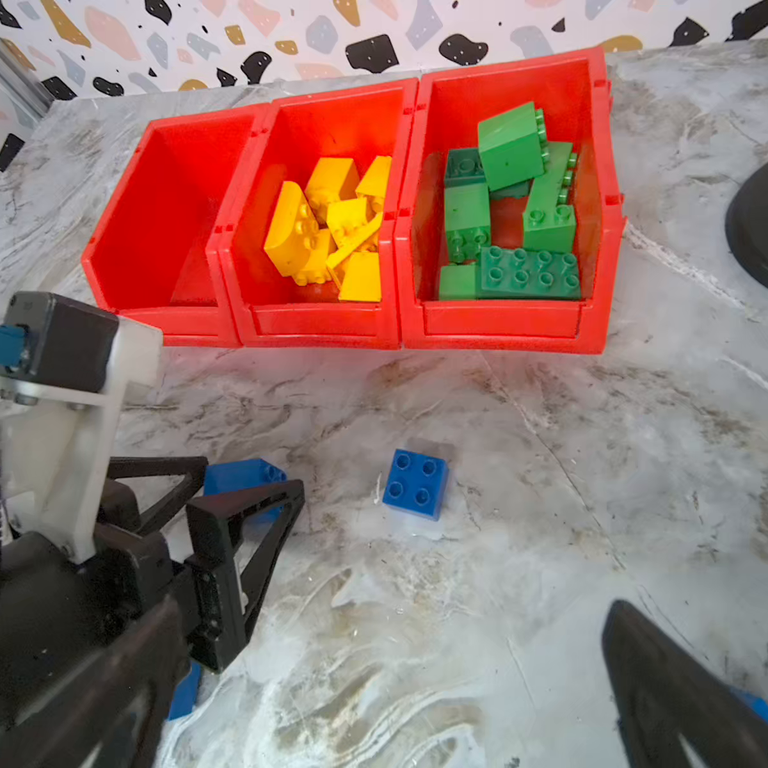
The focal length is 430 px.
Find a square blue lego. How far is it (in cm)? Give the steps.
Location: (416, 473)
Edges: (388, 477), (443, 491)
Apparent size = √((443 - 388)² + (491 - 477)²) = 57 px
True size ≈ 3.3 cm
Depth = focal length · true size / apparent size = 430 · 3.3 / 57 = 24.9 cm
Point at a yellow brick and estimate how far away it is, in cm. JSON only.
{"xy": [293, 225], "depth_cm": 31.8}
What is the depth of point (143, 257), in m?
0.362
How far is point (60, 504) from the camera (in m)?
0.163
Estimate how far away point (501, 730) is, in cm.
21.1
